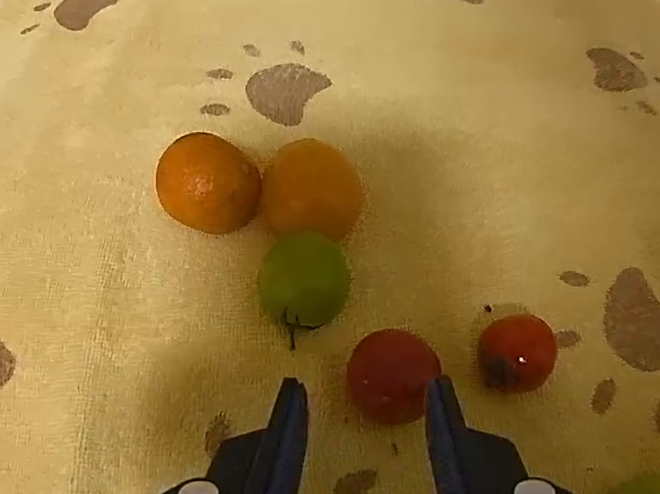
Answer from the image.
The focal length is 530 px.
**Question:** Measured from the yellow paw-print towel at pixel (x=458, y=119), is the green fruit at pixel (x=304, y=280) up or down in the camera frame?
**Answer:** down

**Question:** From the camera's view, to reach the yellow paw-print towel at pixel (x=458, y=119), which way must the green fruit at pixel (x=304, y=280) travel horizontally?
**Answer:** right

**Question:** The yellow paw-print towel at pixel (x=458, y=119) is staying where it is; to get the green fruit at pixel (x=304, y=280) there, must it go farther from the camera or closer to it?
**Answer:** farther

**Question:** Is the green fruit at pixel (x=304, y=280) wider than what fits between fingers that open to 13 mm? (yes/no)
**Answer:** Yes.

